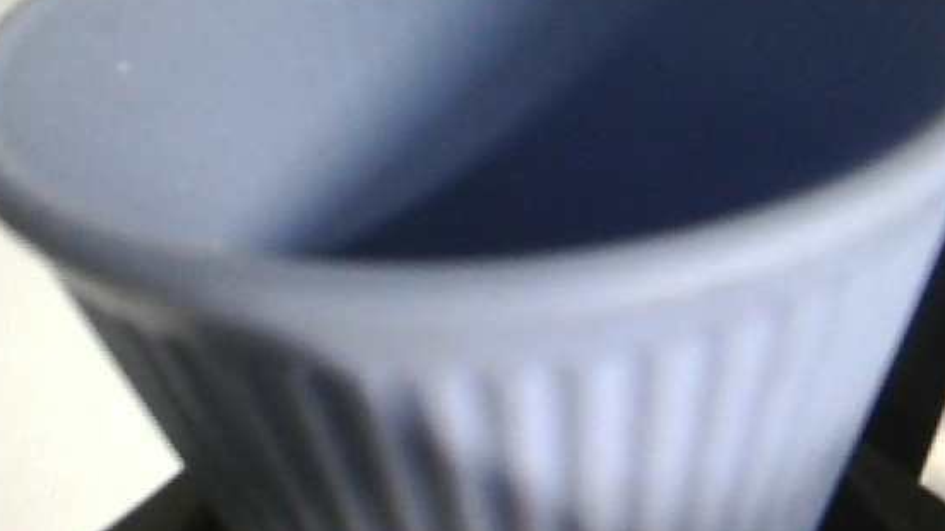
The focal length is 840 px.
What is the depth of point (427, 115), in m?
0.12
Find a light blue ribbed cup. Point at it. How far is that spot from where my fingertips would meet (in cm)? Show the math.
Where the fingertips would meet: at (535, 461), depth ≈ 11.7 cm
Light blue ribbed cup: at (495, 208), depth ≈ 13.0 cm
Ahead = object depth − fingertip depth = 13.0 − 11.7 = 1.3 cm
Right of the fingertips ≈ -0.6 cm
Down from the fingertips ≈ -3.6 cm
Total distance = √(ahead² + right² + down²) = √(1.3² + (-0.6)² + (-3.6)²) = 3.9 cm
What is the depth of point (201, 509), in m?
0.09
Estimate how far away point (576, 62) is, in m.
0.12
